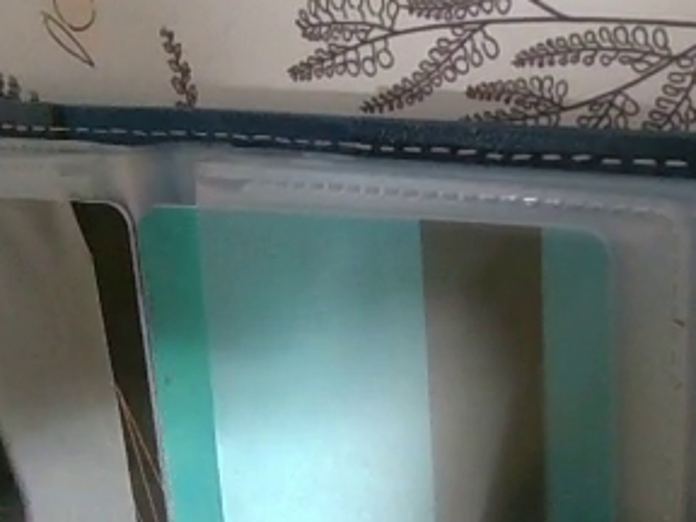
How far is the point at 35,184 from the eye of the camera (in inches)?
4.87

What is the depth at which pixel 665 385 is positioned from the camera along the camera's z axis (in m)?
0.082

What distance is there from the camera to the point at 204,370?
112 mm

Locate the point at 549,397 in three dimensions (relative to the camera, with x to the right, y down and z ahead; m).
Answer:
(0.019, 0.013, 0.088)

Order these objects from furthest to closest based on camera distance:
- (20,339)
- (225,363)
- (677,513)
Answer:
(20,339), (225,363), (677,513)

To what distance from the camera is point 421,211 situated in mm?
91

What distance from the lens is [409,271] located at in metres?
0.093

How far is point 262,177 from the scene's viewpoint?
10.2 cm

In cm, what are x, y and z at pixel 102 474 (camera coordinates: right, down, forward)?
(-3.0, 2.7, 12.8)

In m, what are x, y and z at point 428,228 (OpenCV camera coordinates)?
(0.008, -0.003, 0.091)

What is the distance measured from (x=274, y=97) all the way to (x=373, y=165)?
0.065ft

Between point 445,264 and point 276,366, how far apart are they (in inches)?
0.98

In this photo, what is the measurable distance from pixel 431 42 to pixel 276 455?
4.8cm

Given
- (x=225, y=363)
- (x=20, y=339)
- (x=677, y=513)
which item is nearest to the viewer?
(x=677, y=513)

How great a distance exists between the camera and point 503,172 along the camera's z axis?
0.089 metres

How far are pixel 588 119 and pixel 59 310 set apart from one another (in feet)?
0.235

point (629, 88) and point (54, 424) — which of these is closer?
point (629, 88)

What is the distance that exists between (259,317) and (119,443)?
0.031 meters

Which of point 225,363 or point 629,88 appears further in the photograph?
point 225,363

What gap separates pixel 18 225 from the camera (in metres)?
0.127

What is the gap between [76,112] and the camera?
0.126 metres

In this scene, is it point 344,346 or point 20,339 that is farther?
point 20,339

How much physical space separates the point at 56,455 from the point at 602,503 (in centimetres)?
7.6
